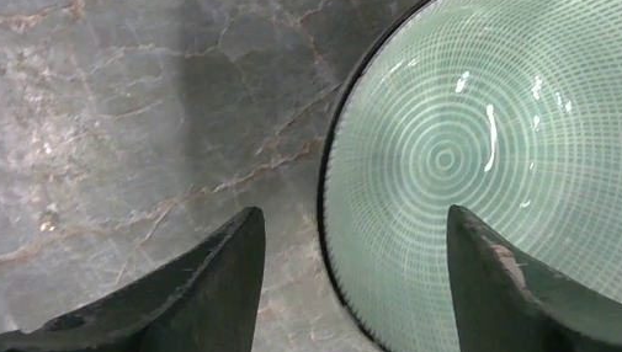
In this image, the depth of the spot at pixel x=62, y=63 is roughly 15.6 cm.
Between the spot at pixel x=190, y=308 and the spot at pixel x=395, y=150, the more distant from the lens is the spot at pixel x=395, y=150.
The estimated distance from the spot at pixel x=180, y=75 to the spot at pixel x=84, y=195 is 4.6 cm.
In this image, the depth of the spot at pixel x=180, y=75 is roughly 16.4 cm.
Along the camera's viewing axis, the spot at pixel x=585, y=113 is 15.5 cm out.
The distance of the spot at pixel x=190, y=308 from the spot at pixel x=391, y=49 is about 6.9 cm.
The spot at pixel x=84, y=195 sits 16.8 cm from the camera.
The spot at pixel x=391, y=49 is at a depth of 11.8 cm.
